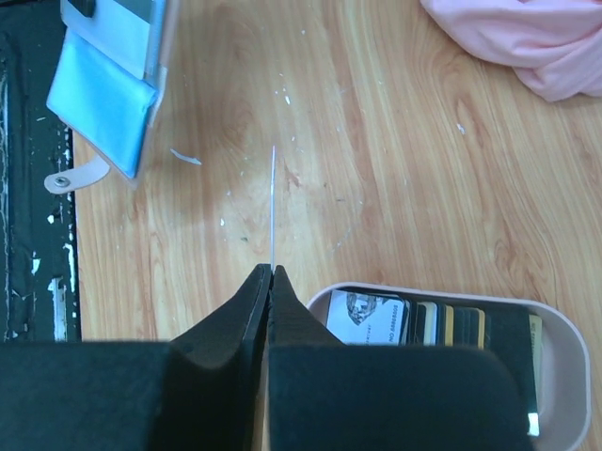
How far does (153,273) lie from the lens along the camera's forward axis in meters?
0.348

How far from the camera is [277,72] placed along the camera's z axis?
373 millimetres

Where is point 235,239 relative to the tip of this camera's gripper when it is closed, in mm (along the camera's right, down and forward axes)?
(-45, -7, 198)

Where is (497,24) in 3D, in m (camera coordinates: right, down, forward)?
(0.151, -0.155, 0.315)

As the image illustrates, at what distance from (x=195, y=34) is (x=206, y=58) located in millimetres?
31

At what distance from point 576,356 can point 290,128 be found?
27.4 centimetres

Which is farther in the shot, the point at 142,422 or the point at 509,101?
the point at 509,101

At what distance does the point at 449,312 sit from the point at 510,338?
44 mm

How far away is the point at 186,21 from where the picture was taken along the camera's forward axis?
394 mm

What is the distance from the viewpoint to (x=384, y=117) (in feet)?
1.165

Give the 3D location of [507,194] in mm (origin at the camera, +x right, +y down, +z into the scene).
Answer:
(167, -25, 333)

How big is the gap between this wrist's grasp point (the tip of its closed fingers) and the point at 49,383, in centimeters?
11.8

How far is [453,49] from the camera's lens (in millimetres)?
361

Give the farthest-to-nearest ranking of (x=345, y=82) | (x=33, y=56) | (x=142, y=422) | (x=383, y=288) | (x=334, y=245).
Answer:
(x=33, y=56) → (x=345, y=82) → (x=334, y=245) → (x=383, y=288) → (x=142, y=422)

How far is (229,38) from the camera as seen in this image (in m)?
0.385

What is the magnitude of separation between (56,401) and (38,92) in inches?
18.26

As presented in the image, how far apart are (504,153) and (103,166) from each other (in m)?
0.330

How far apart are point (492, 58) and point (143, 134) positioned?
0.926 ft

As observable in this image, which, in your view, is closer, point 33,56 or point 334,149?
point 334,149

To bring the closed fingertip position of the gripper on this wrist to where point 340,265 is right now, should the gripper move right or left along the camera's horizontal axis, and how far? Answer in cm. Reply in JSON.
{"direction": "right", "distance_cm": 4.3}

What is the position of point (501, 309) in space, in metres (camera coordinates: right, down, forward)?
(0.143, 0.060, 0.293)

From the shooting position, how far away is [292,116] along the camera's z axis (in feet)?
1.193

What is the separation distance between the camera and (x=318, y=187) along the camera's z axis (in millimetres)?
349

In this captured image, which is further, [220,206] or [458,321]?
[220,206]

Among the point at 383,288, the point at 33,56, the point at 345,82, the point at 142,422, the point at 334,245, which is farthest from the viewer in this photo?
the point at 33,56

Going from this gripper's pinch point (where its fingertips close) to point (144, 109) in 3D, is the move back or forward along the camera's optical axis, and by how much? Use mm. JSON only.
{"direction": "forward", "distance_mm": 107}

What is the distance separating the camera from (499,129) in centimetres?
34.4
